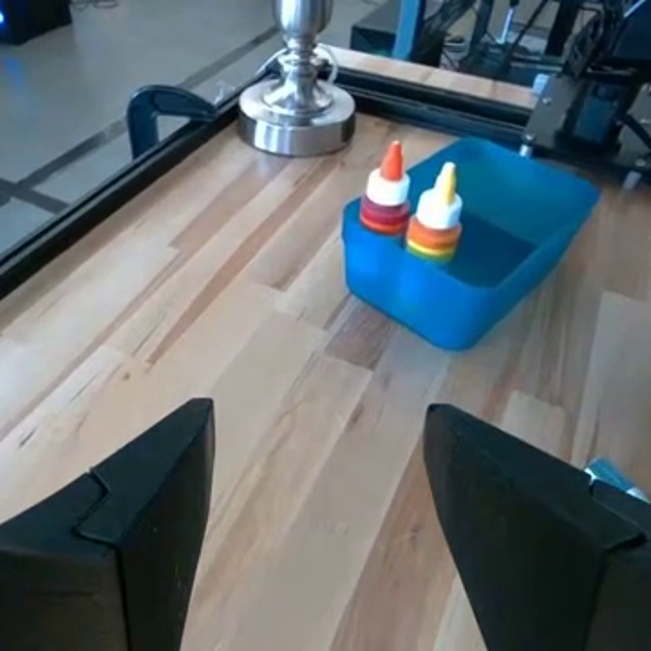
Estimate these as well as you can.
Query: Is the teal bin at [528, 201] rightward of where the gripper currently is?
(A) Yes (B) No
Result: A
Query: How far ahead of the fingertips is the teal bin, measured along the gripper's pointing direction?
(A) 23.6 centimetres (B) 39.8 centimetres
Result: B
